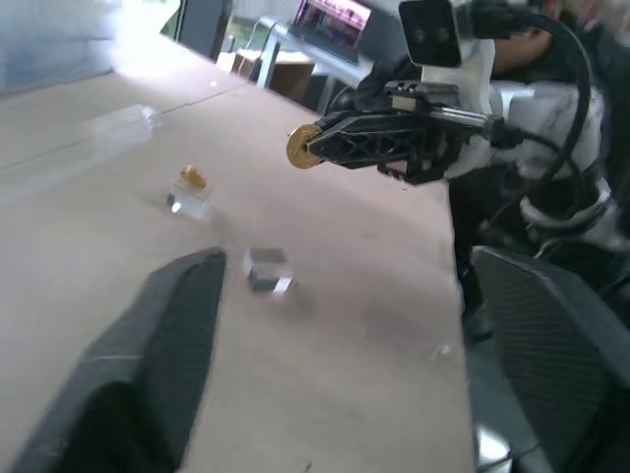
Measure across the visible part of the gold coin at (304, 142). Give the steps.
True span ≈ 2.4 cm
Endpoints: (304, 125), (304, 168)
Span in pixels = 168 - 125 = 43 px
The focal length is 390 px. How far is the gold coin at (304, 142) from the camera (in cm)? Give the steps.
Depth = focal length × true span / span in pixels = 390 × 2.4 / 43 = 21.8 cm
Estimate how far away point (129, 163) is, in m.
0.339
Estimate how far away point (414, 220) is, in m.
0.478
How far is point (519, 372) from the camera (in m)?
0.081
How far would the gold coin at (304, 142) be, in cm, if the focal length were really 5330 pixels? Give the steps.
Depth = focal length × true span / span in pixels = 5330 × 2.4 / 43 = 297.5 cm
